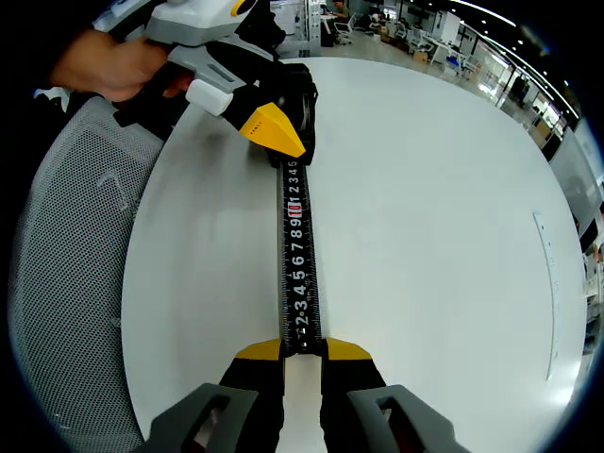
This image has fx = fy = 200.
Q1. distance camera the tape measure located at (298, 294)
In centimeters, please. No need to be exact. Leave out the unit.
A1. 12

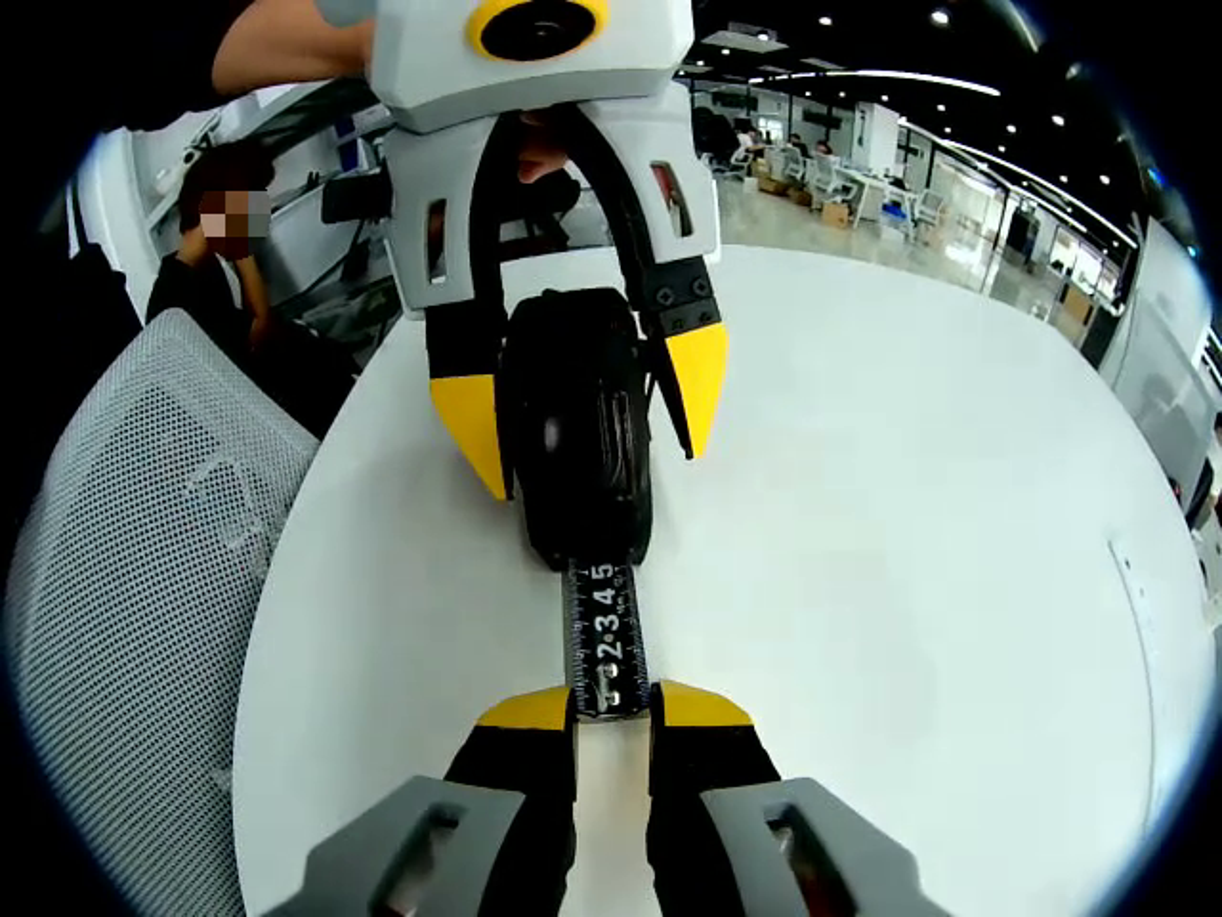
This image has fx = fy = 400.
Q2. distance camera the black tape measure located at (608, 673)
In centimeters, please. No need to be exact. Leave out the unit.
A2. 12

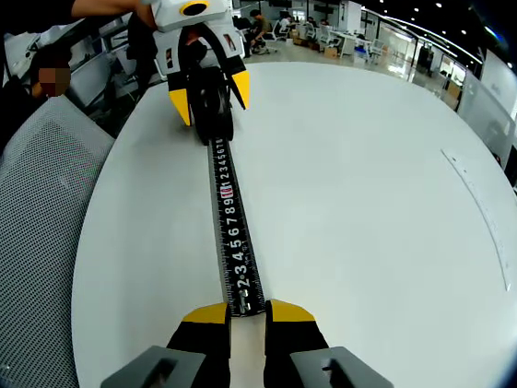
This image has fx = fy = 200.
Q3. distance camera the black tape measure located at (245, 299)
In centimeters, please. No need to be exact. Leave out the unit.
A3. 11

